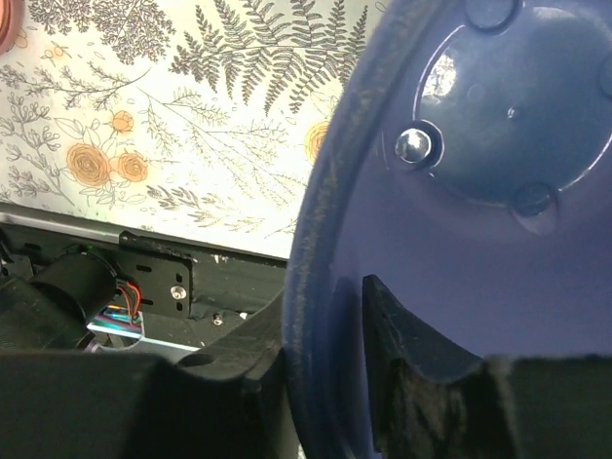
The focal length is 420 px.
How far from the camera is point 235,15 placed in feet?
1.027

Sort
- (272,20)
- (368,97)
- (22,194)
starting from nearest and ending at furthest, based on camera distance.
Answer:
(368,97)
(272,20)
(22,194)

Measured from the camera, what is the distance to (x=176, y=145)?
0.366 meters

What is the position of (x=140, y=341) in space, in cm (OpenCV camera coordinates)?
(-18.0, 12.3, 47.6)

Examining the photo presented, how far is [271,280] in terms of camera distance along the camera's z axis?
41.2 centimetres

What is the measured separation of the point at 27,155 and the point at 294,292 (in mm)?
402

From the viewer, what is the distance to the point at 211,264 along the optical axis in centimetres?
41.5

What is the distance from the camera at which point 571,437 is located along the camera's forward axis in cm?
2.8

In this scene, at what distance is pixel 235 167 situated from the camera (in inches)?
14.43

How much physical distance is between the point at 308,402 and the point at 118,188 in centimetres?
35.8

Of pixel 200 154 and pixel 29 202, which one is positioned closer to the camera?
pixel 200 154

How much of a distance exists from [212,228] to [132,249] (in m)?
0.085

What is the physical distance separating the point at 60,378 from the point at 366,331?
0.082 m

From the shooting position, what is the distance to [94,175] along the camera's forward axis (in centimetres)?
39.1

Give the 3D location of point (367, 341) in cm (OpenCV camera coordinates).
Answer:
(1.6, 2.9, 10.9)

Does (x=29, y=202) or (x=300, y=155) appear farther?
(x=29, y=202)

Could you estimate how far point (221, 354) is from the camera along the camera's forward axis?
8.0cm
